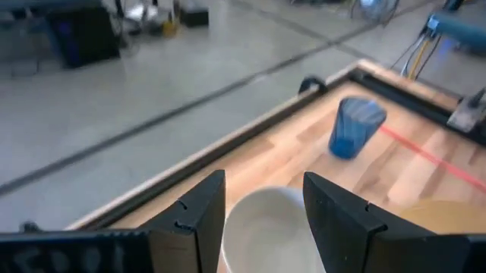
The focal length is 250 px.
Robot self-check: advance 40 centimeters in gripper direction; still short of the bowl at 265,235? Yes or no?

No

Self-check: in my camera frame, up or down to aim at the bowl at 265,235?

down

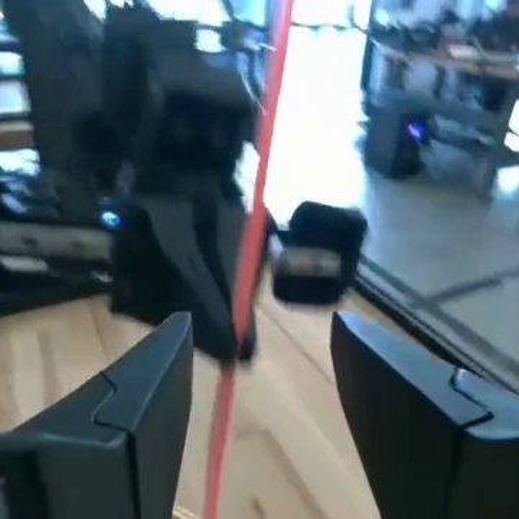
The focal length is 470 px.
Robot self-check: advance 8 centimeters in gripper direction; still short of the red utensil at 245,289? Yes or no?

No

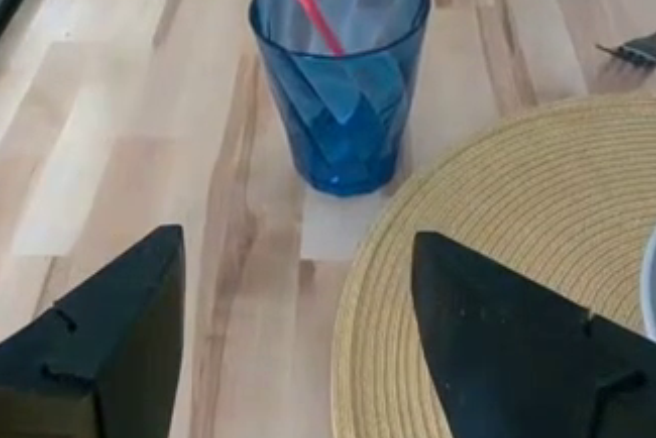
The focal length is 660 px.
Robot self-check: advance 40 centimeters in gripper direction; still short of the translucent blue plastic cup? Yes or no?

No

